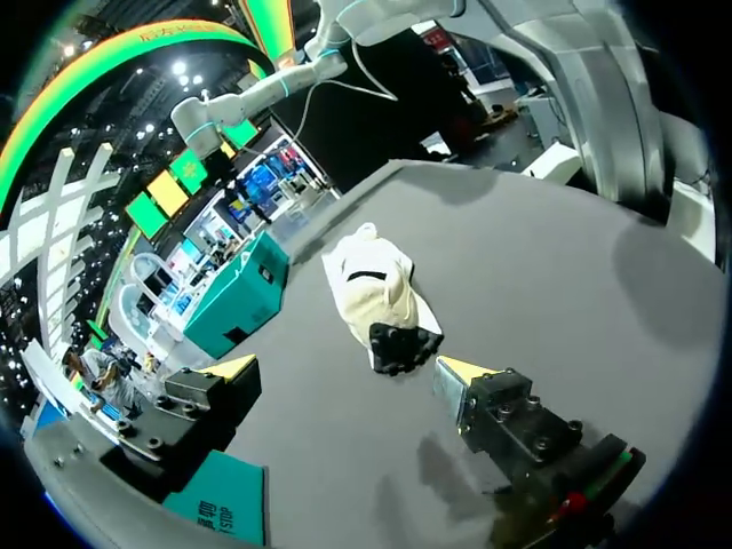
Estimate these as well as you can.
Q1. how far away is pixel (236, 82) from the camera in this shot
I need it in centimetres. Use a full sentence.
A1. The camera is separated from pixel (236, 82) by 462.4 centimetres.

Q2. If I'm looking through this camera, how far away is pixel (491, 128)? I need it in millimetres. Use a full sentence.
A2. The depth of pixel (491, 128) is 2673 millimetres.

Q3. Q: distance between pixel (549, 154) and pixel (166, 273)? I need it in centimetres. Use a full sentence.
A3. The vector from pixel (549, 154) to pixel (166, 273) has a length of 761.3 centimetres.

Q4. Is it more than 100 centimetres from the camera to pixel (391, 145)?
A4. yes

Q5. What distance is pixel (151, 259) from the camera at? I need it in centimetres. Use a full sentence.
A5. Pixel (151, 259) lies at roughly 485.3 centimetres from the camera.

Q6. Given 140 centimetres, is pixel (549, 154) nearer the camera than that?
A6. yes

